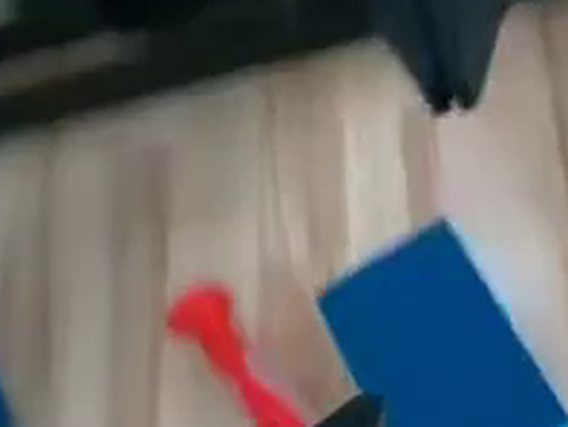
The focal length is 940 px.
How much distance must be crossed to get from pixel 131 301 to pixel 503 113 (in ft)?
0.611

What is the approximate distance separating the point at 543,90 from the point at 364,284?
12.0cm

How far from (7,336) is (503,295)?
9.20 inches

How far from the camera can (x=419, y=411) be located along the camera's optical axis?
0.343 m

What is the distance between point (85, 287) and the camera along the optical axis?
461 millimetres

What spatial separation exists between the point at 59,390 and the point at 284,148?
146 millimetres

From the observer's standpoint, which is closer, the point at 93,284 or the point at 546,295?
the point at 546,295

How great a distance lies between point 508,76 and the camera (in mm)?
421

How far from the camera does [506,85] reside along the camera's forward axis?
0.420 m

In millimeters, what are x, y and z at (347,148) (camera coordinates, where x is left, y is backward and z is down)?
(-31, -439, -30)

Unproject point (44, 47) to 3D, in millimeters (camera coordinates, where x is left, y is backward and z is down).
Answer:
(121, -545, -86)

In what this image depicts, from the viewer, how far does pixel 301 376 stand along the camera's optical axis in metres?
0.386

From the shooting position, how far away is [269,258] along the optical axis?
425 millimetres

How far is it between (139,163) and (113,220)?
1.30 inches

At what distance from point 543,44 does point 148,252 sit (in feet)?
0.673

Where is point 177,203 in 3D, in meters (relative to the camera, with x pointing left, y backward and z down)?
(0.047, -0.464, -0.004)

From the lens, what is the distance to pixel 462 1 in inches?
7.77

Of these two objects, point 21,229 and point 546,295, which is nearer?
point 546,295

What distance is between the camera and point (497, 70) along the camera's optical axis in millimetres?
426

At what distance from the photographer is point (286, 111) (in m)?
0.467
